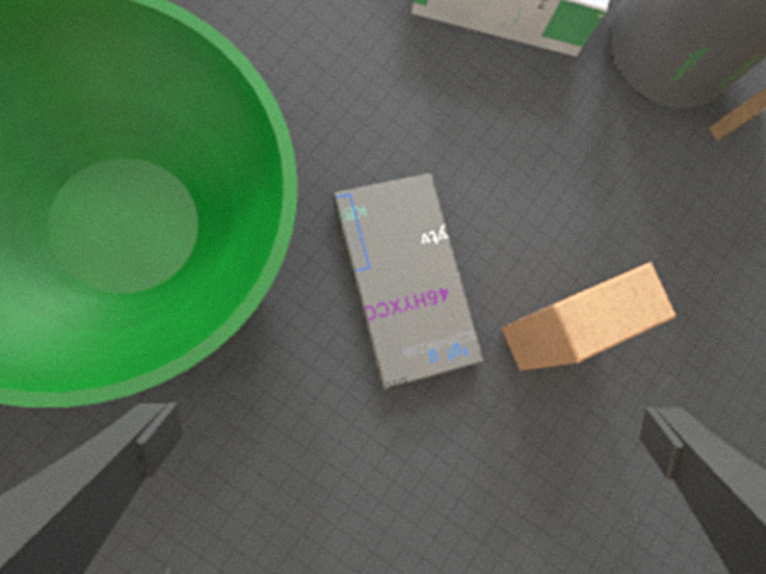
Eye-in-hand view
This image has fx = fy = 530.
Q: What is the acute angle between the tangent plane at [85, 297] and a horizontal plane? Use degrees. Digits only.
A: 42
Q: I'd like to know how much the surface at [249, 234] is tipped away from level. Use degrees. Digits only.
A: 49
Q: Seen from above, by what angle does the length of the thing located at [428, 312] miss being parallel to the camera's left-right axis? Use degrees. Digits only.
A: 75
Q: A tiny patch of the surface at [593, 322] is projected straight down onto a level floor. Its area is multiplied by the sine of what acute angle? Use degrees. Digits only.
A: 90
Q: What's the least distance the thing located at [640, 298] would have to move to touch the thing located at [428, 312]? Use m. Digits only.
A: 0.015
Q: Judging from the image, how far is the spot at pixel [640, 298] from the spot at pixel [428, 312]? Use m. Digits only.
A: 0.082
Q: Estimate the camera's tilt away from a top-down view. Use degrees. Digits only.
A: 12
